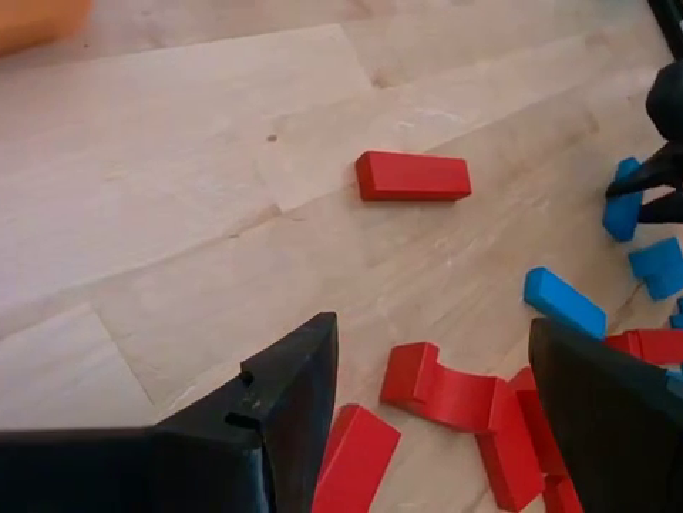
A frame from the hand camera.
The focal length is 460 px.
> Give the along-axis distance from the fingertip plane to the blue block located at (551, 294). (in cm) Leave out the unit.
20.0
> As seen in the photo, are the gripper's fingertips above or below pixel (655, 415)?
above
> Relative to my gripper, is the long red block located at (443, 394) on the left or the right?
right
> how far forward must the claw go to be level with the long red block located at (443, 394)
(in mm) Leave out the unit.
111
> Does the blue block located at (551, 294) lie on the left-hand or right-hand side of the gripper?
right
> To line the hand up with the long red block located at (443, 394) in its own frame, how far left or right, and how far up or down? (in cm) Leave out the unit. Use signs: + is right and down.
(1.5, 9.5)
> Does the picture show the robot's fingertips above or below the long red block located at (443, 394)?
above
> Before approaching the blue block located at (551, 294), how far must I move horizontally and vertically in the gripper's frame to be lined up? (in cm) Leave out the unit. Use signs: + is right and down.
(9.9, 7.7)
